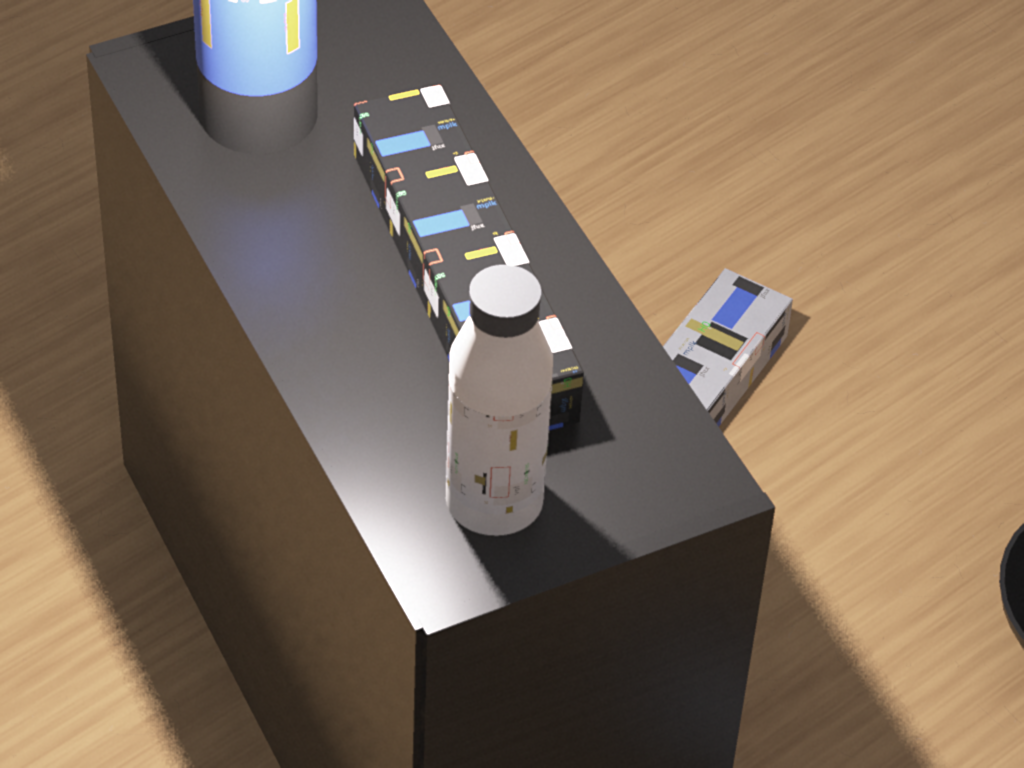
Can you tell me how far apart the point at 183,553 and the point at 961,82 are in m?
0.669

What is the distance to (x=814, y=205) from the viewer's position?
6.437 ft

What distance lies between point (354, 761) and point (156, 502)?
0.998 ft

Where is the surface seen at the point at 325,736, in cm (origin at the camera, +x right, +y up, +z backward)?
(-9.5, -18.0, -153.1)

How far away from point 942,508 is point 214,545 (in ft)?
1.479

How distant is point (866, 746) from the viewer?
167.8 cm

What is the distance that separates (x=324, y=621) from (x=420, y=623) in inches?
6.07

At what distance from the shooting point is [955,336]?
1.889 meters

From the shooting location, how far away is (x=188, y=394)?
157.5 centimetres

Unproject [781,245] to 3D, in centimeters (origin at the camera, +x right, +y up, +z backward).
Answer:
(17.4, 9.0, -193.7)

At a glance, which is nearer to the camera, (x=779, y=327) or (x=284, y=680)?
(x=284, y=680)

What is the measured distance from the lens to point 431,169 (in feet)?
4.754

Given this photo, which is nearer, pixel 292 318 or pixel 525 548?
pixel 525 548

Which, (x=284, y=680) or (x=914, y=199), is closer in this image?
(x=284, y=680)

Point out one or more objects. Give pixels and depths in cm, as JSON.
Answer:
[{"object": "bottle", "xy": [499, 405], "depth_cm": 128.0}]

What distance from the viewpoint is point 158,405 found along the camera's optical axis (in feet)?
5.420

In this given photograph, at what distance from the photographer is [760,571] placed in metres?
1.397

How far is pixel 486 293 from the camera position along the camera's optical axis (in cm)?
125.8
